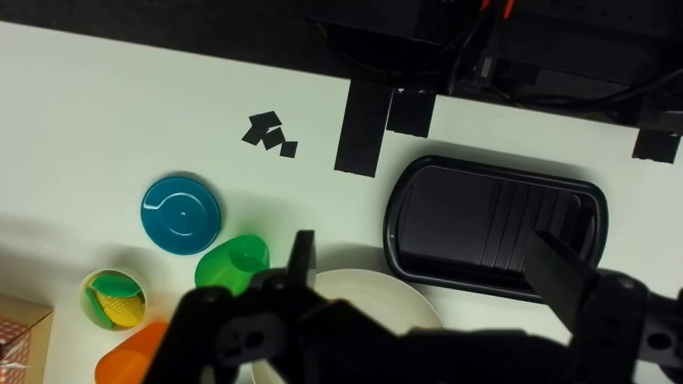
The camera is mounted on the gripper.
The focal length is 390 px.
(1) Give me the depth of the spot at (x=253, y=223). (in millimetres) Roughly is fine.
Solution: 489 mm.
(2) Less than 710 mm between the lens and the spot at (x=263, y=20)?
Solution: No.
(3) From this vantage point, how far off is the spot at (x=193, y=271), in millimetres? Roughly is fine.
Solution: 504 mm.
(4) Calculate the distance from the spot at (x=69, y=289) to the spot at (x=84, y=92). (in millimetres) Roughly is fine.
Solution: 257 mm.
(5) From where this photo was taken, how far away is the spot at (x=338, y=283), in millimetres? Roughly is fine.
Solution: 492 mm.
